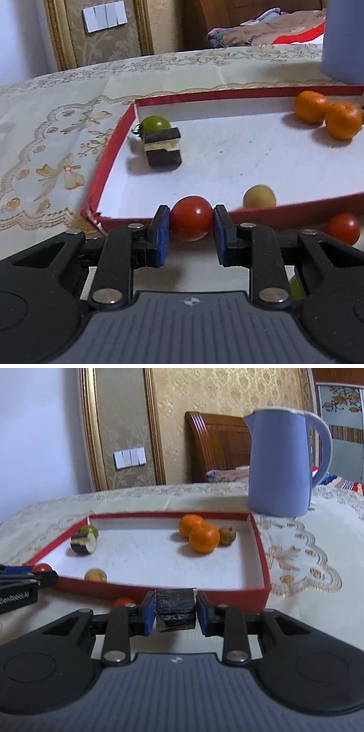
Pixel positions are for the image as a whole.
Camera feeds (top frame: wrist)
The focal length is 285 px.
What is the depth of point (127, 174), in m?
0.27
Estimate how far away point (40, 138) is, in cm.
36.3
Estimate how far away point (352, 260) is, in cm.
7.3
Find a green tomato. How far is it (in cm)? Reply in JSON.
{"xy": [154, 123], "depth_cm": 29.2}
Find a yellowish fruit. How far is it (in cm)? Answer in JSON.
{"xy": [259, 196], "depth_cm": 20.1}
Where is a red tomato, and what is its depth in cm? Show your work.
Position in the image: (191, 217)
Edges: (191, 195), (191, 240)
Apparent size = 240 - 195 = 45 px
True size ~ 2.4 cm
Distance from the camera = focal length * true size / apparent size = 285 * 2.4 / 45 = 15.2 cm
